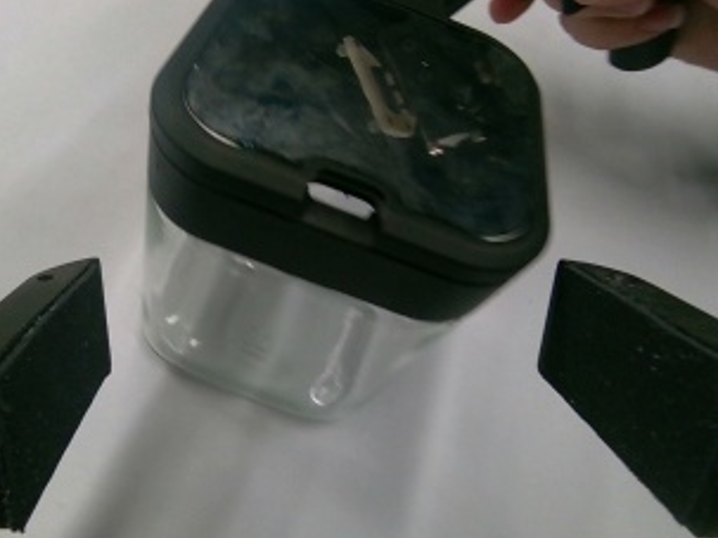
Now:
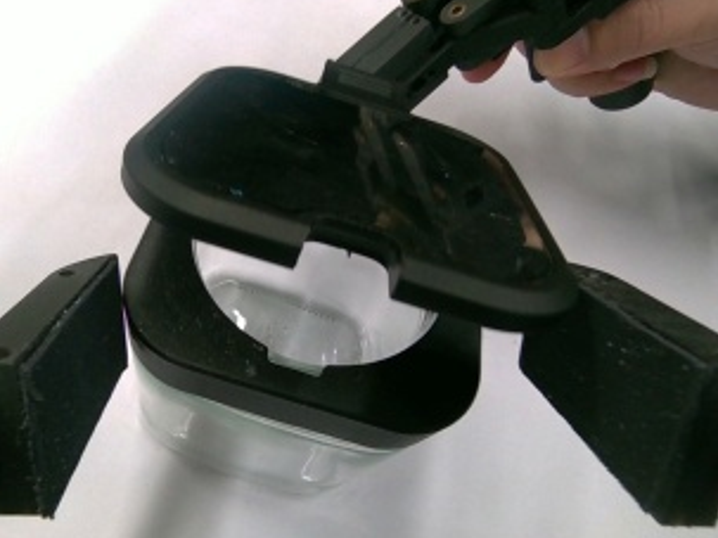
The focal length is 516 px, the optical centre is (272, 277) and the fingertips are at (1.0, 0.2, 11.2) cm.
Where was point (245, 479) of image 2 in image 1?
[250, 400]
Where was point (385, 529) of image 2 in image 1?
[396, 466]
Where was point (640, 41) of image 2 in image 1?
out of view
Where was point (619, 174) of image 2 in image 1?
[629, 152]
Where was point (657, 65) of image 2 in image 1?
[685, 14]
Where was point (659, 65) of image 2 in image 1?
[687, 14]
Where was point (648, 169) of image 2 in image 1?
[657, 149]
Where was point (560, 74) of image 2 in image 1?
[588, 13]
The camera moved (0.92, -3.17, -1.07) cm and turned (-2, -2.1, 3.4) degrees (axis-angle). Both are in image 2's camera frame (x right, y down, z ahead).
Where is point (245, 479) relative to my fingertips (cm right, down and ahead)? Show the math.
Same point in image 1: (250, 400)
Lens distortion: small
With the camera's turn undone = (250, 400) rotated by (2, 2.1, -3.4) degrees = (276, 382)
Parallax in y = 382 - 479 = -97 px
Pixels from centre = 382 - 277 = 105 px
Depth = (focal length * move down - pixels from centre * move ahead) / parallax = (516 * (-3.17) - 105 * (-1.07)) / (-97) = (-1635.72 - (-112.35)) / (-97) = -1523.37 / (-97) = 15.7 cm
Right of the camera = (x - centre x) * depth / focal length = (245 - 272) * 15.7 / 516 = -0.8 cm
Down from the camera = (y - centre y) * depth / focal length = (479 - 277) * 15.7 / 516 = 6.1 cm
Offset = (right, down, depth) - fingertips = (-0.8, 6.1, 15.7) - (1.0, 0.2, 11.2) = (-1.8, 5.9, 4.5) cm
Between the fingers? no
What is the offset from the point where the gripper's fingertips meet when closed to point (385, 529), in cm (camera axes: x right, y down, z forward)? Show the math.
Same point in image 1: (396, 466)
Lens distortion: small
With the camera's turn undone = (396, 466) rotated by (2, 2.1, -3.4) degrees = (425, 439)
Parallax in y = 439 - 529 = -90 px
Pixels from centre = 439 - 277 = 162 px
Depth = (focal length * move down - pixels from centre * move ahead) / parallax = (516 * (-3.17) - 162 * (-1.07)) / (-90) = (-1635.72 - (-173.34)) / (-90) = -1462.38 / (-90) = 16.2 cm
Right of the camera = (x - centre x) * depth / focal length = (385 - 272) * 16.2 / 516 = 3.5 cm
Down from the camera = (y - centre y) * depth / focal length = (529 - 277) * 16.2 / 516 = 7.9 cm
Offset = (right, down, depth) - fingertips = (3.5, 7.9, 16.2) - (1.0, 0.2, 11.2) = (2.5, 7.7, 5.0) cm
Between the fingers? no
